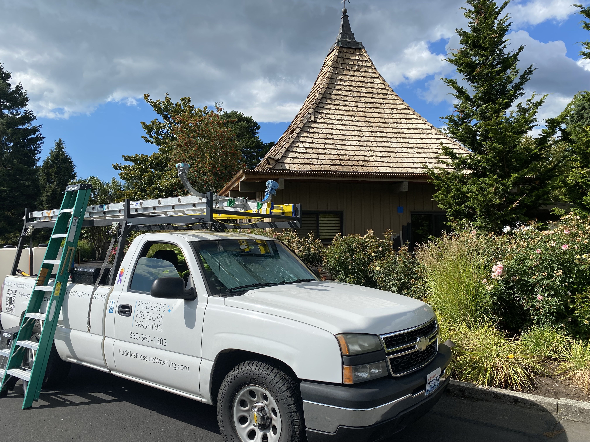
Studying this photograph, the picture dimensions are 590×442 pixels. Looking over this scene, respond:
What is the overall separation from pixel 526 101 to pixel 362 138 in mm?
4261

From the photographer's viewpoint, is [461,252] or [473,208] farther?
[473,208]

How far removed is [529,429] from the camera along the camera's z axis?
3982mm

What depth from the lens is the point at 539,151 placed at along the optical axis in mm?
9656

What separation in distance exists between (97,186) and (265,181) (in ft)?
117

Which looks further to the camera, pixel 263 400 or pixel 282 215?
pixel 282 215

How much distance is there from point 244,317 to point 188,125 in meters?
21.6

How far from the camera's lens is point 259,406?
10.5ft

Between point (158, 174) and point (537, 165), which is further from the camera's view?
point (158, 174)

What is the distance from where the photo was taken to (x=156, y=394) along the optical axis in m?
4.95

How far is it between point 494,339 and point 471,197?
5.42 metres

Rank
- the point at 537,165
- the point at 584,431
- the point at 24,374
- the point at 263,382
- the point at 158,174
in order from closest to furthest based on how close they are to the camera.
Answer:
the point at 263,382 → the point at 584,431 → the point at 24,374 → the point at 537,165 → the point at 158,174

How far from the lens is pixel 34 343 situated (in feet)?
15.6

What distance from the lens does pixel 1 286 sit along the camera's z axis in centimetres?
604

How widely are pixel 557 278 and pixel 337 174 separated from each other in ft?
20.0

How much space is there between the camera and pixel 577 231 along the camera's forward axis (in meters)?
6.00

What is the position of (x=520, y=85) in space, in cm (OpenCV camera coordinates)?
(539, -325, 1034)

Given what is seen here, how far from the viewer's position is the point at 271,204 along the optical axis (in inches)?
182

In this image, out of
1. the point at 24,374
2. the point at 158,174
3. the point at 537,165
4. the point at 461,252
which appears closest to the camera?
the point at 24,374

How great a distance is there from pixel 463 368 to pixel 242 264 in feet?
9.35

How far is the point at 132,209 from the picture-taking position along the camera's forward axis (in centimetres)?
485

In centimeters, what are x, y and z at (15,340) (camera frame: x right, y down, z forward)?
(-317, 135, 492)

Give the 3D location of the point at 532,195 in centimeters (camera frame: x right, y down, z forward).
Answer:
(536, -58, 977)
